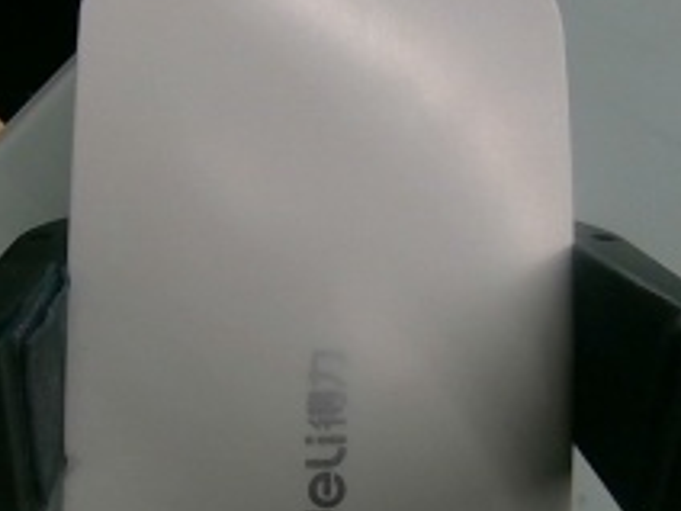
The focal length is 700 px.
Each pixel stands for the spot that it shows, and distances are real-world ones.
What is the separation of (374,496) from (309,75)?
0.172 feet

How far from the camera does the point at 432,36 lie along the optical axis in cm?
9.1

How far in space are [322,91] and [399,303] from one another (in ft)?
0.093

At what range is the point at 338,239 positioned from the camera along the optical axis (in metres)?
0.087

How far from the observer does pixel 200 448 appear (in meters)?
0.083

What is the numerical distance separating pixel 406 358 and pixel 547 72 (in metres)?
0.041

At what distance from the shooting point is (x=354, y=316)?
8.7 cm

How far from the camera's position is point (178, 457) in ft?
0.272

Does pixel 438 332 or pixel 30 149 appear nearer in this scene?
pixel 438 332

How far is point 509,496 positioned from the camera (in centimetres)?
8.9

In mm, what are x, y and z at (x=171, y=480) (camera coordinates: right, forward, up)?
(-20, 83, -27)

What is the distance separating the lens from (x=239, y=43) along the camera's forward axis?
0.284ft

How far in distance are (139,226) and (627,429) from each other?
2.42 inches

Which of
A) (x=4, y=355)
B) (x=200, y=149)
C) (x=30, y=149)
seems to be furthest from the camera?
(x=30, y=149)

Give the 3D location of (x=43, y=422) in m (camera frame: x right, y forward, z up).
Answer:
(-0.032, 0.073, -0.018)

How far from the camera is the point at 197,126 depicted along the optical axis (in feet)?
0.279

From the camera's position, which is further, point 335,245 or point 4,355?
point 335,245

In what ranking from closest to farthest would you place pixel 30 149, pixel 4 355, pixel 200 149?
pixel 4 355 < pixel 200 149 < pixel 30 149

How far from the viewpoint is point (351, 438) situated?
0.086m

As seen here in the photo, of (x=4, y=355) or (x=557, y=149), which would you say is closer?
(x=4, y=355)

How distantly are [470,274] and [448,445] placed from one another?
21 mm

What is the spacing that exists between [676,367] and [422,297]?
0.092 ft

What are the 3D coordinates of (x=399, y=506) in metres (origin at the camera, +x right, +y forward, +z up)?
(0.007, 0.087, -0.030)
